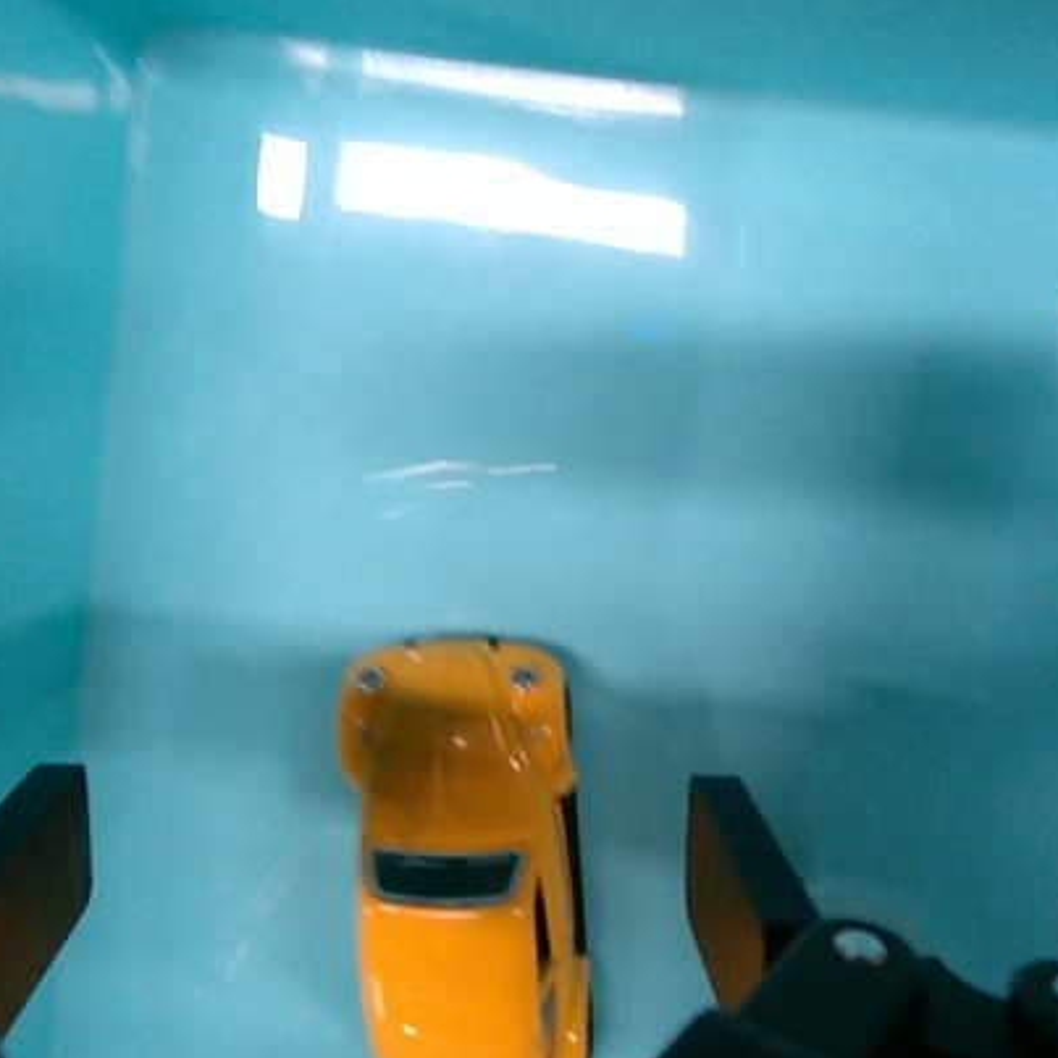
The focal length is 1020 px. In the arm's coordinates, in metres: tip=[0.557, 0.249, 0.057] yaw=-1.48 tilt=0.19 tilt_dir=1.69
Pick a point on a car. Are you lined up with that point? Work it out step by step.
Car: pixel (455, 725)
Where the gripper would land: (443, 734)
Offset right in the image ≈ 0.002 m
Offset up in the image ≈ 0.001 m
Image right, in the arm's axes = (cos(yaw), sin(yaw)) = (cos(-1.48), sin(-1.48)) = (0.091, -0.996)
Image up, in the arm's axes = (-sin(yaw), cos(yaw)) = (0.996, 0.091)
Move = offset right × image right + offset up × image up = 0.002 × (0.091, -0.996) + 0.001 × (0.996, 0.091) = (0.001, -0.002) m
Target = tip + move = (0.557, 0.249) + (0.001, -0.002) = (0.558, 0.247) m
Distance to move = √(0.001² + (-0.002)²) = 0.002 m
Lined up (within 0.02 m)? 0.002 < 0.02, so yes
